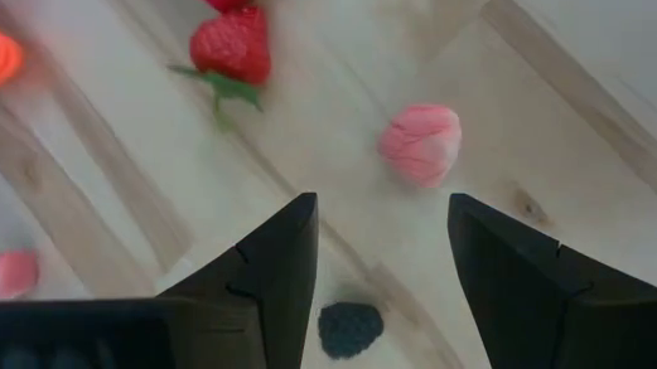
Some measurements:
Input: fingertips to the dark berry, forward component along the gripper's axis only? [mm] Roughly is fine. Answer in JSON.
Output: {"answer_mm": 35}
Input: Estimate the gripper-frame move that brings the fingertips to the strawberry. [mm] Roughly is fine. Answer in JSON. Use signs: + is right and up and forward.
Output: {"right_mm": -57, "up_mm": 36, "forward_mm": 66}
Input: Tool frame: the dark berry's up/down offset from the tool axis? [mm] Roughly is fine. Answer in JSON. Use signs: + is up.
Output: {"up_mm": -75}
